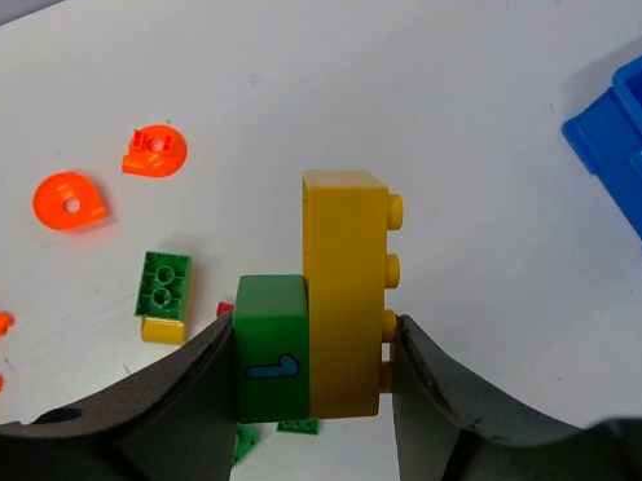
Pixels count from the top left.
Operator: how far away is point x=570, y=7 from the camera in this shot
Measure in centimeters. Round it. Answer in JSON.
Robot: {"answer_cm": 50}
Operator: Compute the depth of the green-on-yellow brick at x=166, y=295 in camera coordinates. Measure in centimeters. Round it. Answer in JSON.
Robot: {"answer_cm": 37}
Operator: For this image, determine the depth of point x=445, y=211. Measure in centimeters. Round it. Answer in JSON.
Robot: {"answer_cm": 44}
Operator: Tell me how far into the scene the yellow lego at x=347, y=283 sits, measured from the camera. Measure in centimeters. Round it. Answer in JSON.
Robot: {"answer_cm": 13}
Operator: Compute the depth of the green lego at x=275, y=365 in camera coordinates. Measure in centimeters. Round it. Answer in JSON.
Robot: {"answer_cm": 13}
